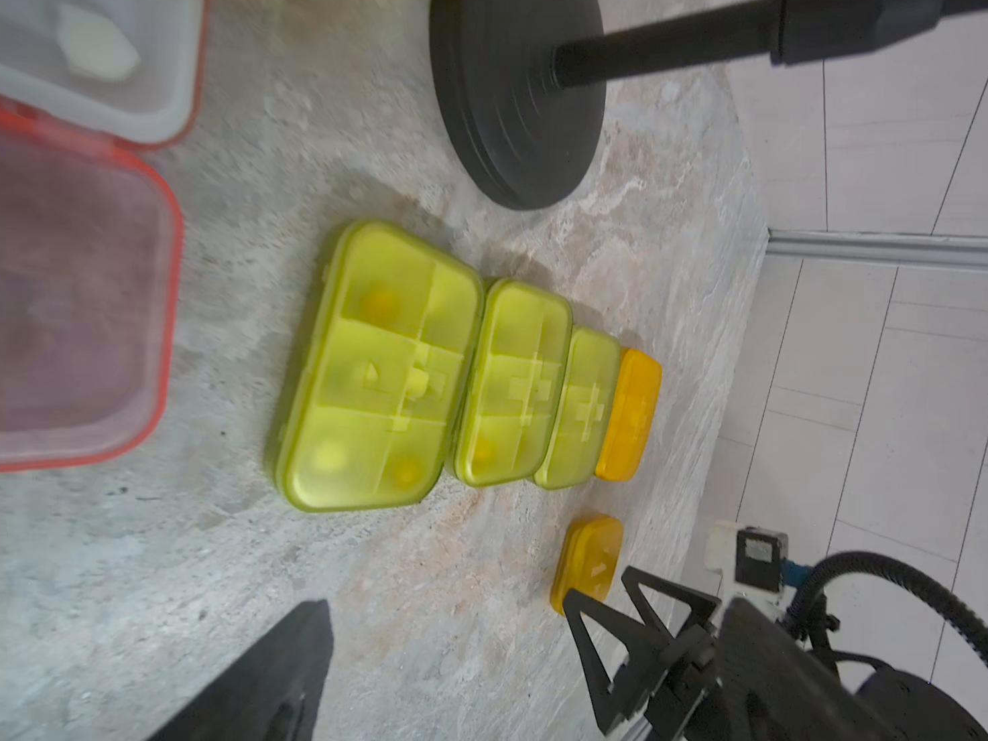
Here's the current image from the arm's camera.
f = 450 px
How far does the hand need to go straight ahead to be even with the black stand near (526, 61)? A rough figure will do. The black stand near (526, 61): 16 centimetres.
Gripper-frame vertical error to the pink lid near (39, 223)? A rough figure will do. Jog 7 centimetres up.
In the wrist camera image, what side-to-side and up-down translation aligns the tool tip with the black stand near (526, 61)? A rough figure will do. Needs 0 centimetres to the right and 11 centimetres up to point at the black stand near (526, 61).
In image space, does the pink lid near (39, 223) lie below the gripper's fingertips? No.
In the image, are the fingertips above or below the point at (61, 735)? The fingertips appear above the point at (61, 735) in the image.
